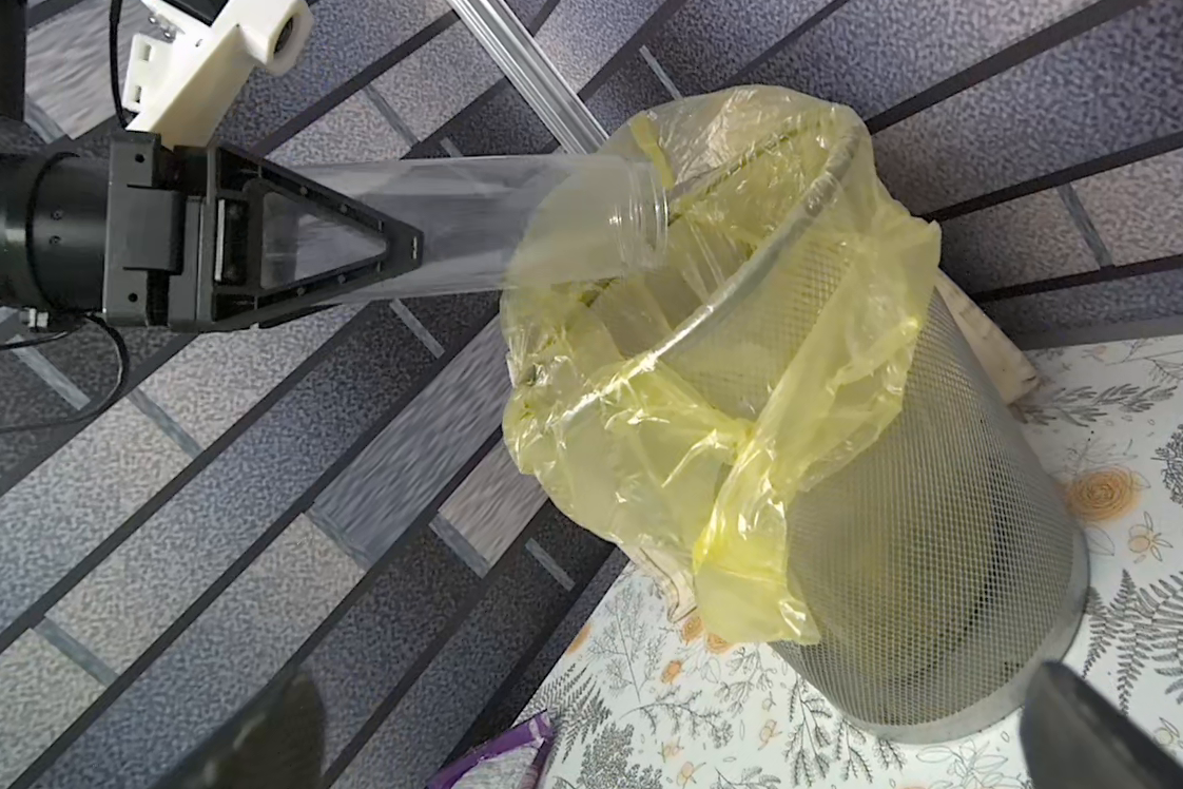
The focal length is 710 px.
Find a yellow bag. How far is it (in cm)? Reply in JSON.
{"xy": [705, 382], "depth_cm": 28.8}
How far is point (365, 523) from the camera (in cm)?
67.4
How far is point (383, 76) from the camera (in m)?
0.738
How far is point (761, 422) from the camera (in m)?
0.282
